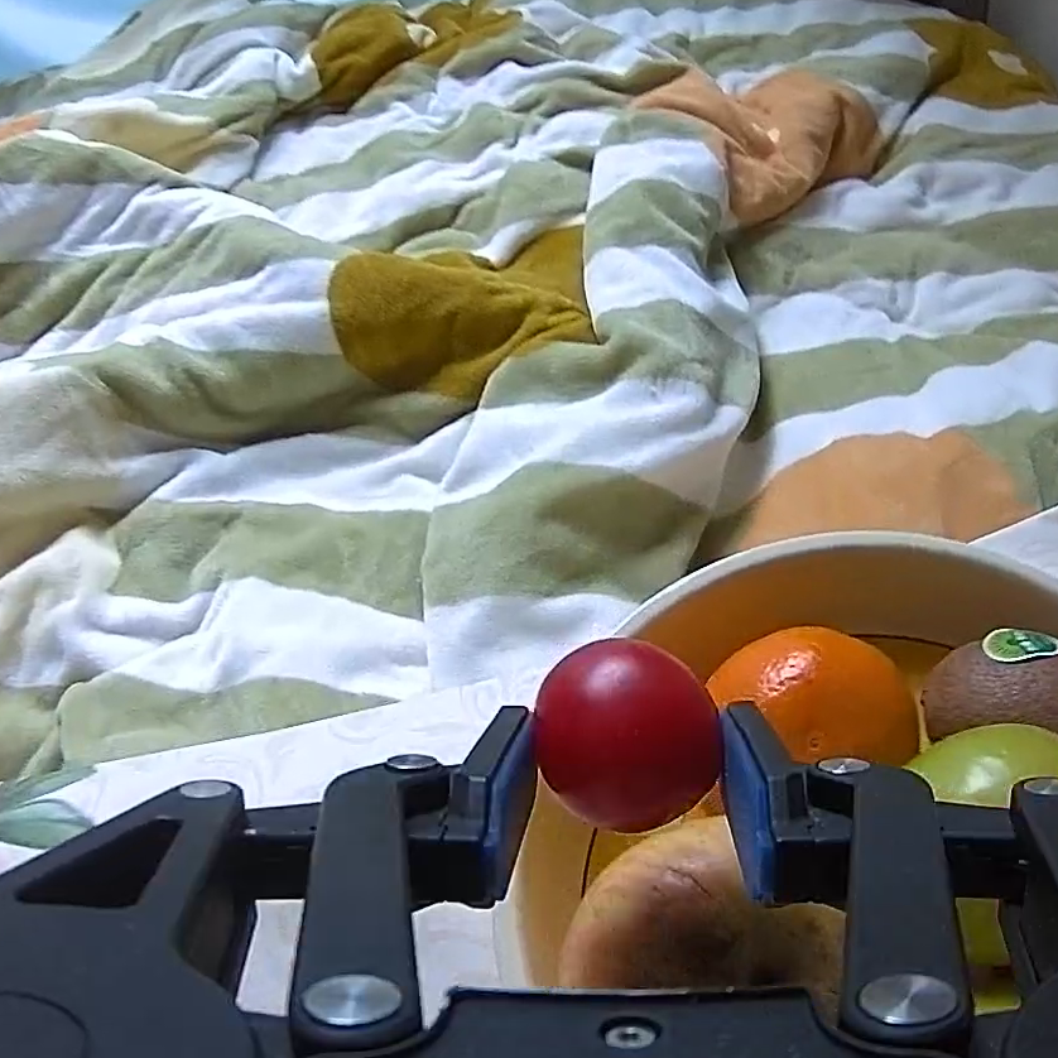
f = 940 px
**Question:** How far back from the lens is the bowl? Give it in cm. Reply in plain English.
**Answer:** 25.3cm from the camera.

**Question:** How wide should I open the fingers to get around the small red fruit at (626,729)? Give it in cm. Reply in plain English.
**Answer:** That'd be about 2.7cm.

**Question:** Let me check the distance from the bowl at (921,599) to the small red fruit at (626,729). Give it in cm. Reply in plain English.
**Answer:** approx 14.7cm

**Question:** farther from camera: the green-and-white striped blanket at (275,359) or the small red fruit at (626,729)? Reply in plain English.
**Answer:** The green-and-white striped blanket.

